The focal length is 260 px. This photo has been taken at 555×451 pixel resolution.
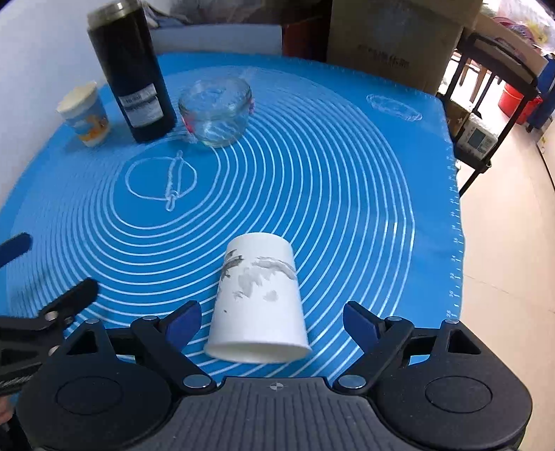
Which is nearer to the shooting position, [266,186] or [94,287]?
[94,287]

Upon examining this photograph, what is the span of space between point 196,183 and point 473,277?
875 millimetres

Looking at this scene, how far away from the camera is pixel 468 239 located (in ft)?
2.49

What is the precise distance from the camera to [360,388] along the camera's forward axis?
5.3 centimetres

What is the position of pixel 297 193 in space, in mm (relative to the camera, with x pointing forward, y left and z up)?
(262, -20, 32)

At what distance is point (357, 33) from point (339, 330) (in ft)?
1.67

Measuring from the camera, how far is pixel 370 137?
309mm

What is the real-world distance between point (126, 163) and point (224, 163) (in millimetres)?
136

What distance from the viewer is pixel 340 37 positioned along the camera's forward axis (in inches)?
16.38

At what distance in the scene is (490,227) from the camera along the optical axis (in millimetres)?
782

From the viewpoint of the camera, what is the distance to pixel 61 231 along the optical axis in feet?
0.80

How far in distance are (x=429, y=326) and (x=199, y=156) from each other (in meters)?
0.30

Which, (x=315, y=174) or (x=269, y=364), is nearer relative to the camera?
(x=269, y=364)

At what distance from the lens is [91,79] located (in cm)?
40.4

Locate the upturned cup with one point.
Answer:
(258, 303)

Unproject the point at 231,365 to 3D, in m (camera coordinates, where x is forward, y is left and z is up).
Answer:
(0.181, 0.036, -0.107)

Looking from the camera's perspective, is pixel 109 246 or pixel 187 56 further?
pixel 187 56

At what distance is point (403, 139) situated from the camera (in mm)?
311
